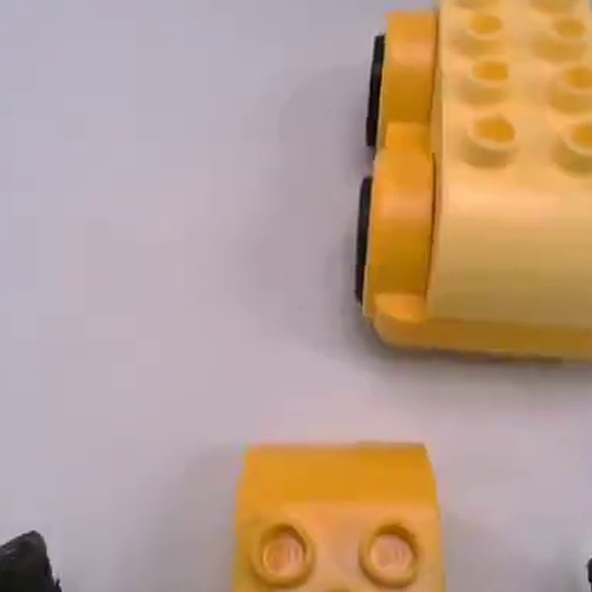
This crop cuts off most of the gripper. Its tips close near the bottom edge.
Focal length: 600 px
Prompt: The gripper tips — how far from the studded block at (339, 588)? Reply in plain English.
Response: The distance separating the studded block at (339, 588) from the fingertips is 8 millimeters.

